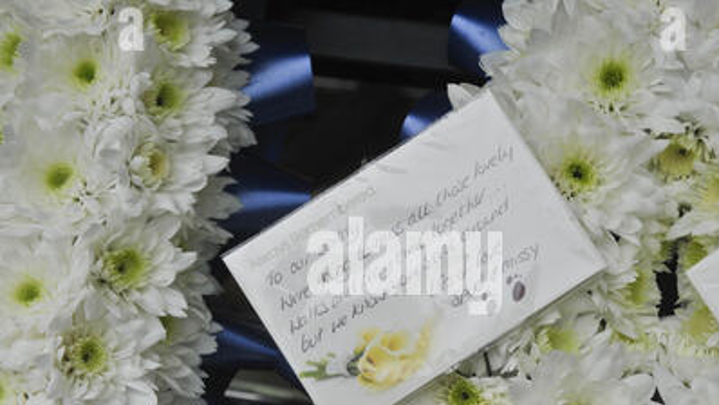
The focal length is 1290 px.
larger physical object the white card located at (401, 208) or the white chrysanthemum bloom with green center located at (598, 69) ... the white card
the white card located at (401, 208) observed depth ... 41.5 centimetres
